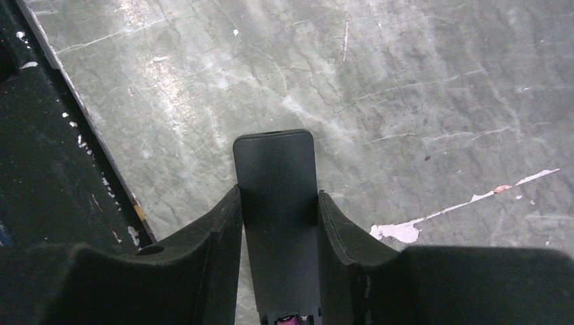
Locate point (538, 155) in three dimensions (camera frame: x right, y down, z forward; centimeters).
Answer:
(13.3, -0.3, 15.7)

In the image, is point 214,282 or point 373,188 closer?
point 214,282

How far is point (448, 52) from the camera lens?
0.142 meters

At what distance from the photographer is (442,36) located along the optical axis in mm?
140

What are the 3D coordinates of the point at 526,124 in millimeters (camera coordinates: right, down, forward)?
(123, -19, 152)

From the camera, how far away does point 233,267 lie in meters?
0.108

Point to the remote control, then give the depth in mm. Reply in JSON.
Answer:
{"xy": [274, 163], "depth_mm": 137}

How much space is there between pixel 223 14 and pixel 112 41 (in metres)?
0.053

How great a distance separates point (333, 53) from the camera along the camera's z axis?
0.140 meters

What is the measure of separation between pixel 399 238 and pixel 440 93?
81 mm

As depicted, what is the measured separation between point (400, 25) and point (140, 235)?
169 mm

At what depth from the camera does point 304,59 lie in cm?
14.0

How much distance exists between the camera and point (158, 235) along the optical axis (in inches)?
6.17

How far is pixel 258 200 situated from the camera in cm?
14.2

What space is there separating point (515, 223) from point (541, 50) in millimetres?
93

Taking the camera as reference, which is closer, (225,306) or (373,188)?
(225,306)

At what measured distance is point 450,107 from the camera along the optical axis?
0.486 feet
